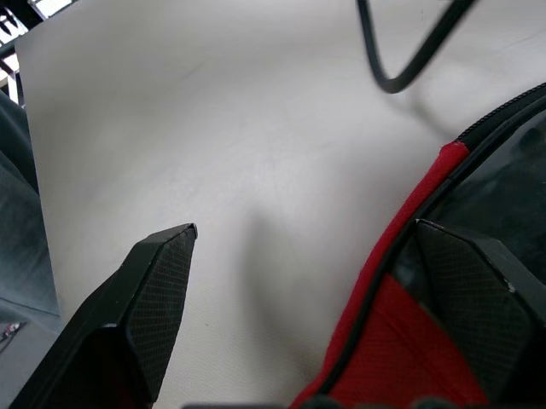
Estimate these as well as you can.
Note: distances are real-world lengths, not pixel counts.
The spot at (229, 37) lies at a distance from the spot at (381, 324) of about 20 cm.
Looking through the camera, the spot at (220, 110) is about 18 cm away.
Measured from the camera, the spot at (447, 386) is 8 cm away.
Of the spot at (229, 37) and the spot at (342, 366), the one in front from the camera's view is the spot at (342, 366).
Along the camera's viewing axis, the spot at (184, 169) is 17 cm out.
Relative to the camera, the spot at (381, 324) sits at a depth of 9 cm.
